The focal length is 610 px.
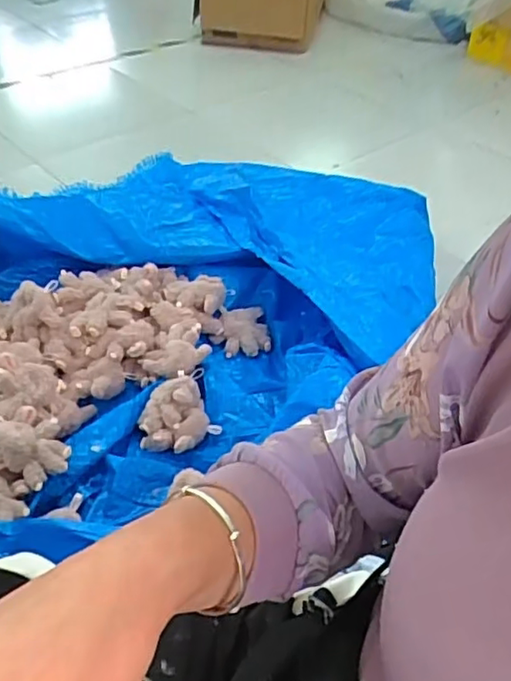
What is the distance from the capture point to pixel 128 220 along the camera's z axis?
1307mm

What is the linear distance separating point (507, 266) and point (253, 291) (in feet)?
3.465

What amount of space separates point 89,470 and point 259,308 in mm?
494

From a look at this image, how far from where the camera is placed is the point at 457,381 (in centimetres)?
28.9

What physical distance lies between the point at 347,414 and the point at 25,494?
0.734 meters

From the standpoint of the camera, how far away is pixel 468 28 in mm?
2339

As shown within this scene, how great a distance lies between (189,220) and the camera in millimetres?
1348

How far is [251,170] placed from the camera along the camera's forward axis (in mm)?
1426

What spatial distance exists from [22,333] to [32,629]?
1.041 meters

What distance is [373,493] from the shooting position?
0.373 meters

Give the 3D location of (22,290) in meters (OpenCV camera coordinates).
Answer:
(-0.450, -0.097, 1.176)

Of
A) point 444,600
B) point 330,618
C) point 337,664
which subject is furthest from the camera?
point 330,618

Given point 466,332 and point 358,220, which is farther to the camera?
point 358,220

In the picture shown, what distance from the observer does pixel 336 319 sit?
1037mm

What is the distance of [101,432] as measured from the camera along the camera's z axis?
3.471 ft

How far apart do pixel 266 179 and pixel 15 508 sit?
88.3 cm

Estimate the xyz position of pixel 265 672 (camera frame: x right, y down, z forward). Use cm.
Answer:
(0.6, 21.4, 38.9)

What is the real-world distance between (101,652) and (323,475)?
0.603 ft

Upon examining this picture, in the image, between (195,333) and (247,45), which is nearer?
(195,333)

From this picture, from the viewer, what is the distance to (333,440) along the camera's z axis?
38.6cm

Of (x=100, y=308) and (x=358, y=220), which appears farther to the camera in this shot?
(x=358, y=220)

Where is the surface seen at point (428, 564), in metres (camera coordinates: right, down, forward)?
(0.076, 0.099, 0.268)

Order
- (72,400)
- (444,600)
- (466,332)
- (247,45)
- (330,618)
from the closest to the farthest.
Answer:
(444,600), (466,332), (330,618), (72,400), (247,45)
